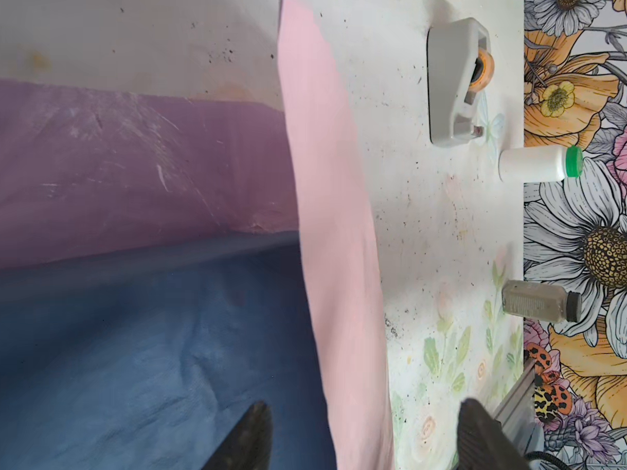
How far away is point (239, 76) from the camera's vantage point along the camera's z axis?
8.72 inches

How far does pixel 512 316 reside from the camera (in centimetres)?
56.5

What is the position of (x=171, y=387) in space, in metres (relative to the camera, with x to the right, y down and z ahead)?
(-0.047, 0.048, 0.129)

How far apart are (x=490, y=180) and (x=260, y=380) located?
456mm

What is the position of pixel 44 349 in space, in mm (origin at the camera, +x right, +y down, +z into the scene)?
(-71, 29, 107)

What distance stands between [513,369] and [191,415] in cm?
62.4

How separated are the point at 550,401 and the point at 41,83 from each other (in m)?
0.87

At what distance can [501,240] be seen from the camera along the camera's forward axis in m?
0.52

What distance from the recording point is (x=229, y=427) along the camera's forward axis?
143 mm

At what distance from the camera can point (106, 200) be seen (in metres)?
0.18

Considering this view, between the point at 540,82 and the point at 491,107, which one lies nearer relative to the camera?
the point at 491,107

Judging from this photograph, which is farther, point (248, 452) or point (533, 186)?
point (533, 186)

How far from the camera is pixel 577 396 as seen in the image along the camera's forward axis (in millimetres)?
615

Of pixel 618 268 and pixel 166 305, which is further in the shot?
pixel 618 268

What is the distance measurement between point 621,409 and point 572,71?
58.9 cm

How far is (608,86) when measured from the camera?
1.727 feet

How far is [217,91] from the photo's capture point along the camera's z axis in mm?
213
